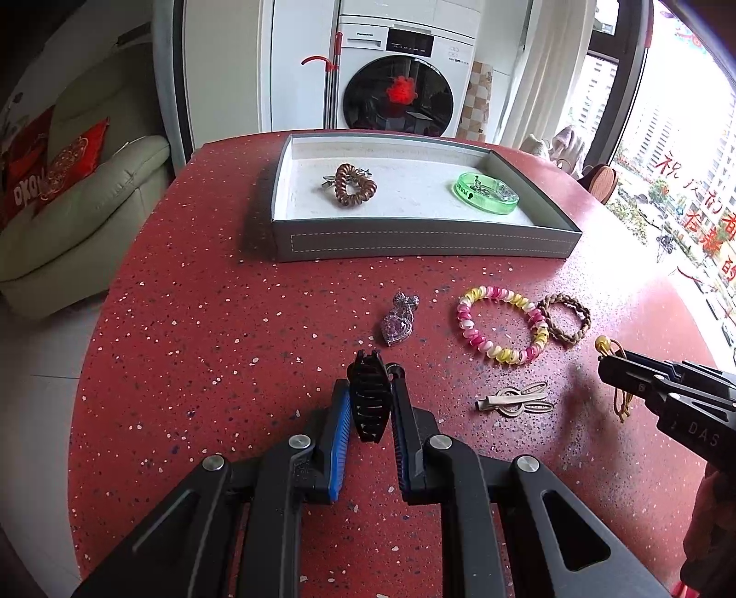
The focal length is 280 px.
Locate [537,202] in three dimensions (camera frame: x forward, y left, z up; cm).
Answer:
(28.1, -20.0, 13.5)

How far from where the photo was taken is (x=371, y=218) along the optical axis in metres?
0.181

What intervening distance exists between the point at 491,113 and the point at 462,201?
1383mm

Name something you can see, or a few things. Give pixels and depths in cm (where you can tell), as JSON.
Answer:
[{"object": "red speckled worktop", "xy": [230, 322], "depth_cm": 16.4}, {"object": "pale sofa", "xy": [92, 193]}, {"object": "front-loading washing machine", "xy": [399, 88], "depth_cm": 92.3}]

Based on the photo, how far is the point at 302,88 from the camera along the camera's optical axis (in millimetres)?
889

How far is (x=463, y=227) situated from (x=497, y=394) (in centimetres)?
12.3

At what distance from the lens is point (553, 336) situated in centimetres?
18.2

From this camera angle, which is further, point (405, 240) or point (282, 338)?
point (405, 240)

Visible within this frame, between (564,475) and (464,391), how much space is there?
0.087 m

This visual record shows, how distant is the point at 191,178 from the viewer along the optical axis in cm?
29.1

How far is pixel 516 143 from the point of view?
1.010 meters

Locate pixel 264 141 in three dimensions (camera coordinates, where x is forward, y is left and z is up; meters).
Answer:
(0.374, 0.172, 0.279)

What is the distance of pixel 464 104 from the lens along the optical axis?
1044 mm

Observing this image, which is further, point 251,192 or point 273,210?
point 251,192

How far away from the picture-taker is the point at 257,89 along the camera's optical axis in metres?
0.639

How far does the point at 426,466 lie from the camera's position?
0.229 feet

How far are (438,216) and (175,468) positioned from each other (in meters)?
0.281

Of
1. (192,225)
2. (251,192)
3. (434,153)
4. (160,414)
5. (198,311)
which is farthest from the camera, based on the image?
(434,153)
